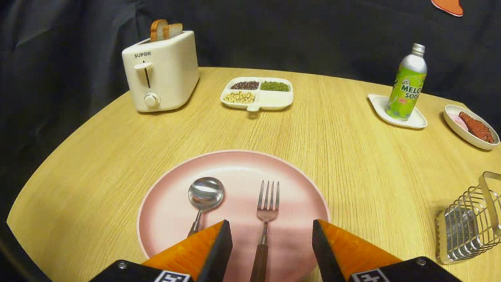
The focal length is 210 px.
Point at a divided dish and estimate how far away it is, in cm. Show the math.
Location: (258, 93)
Endpoints: (221, 94), (293, 94)
Size in the image = 293 - 221 = 72 px
Real size: about 16.6 cm
Distance = focal length * real size / size in the image = 210 * 16.6 / 72 = 48.4 cm
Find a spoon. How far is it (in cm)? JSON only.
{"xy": [203, 198], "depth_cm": 22.9}
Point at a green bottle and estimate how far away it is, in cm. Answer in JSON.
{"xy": [407, 84], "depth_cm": 37.0}
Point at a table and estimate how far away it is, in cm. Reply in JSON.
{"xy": [345, 142], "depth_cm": 36.1}
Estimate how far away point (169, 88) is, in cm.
38.5
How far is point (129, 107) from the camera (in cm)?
44.1
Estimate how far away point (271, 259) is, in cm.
18.0
